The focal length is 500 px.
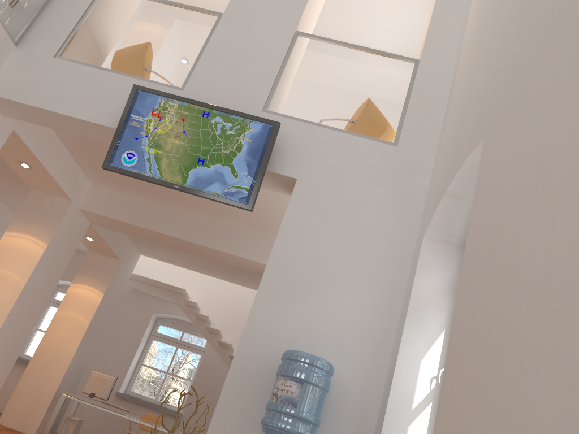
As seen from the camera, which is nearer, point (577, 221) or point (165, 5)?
point (577, 221)

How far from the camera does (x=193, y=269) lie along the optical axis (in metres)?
9.39

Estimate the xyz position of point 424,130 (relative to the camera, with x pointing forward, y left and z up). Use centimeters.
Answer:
(465, -125, 80)

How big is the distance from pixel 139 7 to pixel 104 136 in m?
1.56

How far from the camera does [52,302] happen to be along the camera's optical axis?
10813 mm

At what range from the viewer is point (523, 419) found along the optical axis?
1259 mm

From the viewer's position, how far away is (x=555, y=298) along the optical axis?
1.27 metres

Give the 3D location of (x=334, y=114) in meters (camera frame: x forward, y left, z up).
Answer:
(4.75, -0.43, 0.97)

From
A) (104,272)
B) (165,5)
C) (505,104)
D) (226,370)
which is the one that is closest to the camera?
(505,104)

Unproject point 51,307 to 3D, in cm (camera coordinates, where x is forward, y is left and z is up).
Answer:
(1104, 525, -200)

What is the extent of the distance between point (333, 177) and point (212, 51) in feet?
6.17

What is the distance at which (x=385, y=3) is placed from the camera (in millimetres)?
7309

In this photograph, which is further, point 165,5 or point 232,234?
point 232,234

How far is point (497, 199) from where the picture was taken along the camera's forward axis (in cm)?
208

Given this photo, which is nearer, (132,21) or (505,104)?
(505,104)

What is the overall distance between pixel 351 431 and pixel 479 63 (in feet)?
9.01

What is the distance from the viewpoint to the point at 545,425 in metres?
1.14

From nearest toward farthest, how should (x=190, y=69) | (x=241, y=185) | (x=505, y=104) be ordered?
(x=505, y=104), (x=241, y=185), (x=190, y=69)

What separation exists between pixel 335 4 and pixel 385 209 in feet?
15.0

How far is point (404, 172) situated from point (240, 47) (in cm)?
211

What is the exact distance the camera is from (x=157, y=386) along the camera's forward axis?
11749 millimetres

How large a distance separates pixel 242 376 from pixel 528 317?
104 inches

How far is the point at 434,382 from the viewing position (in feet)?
11.1
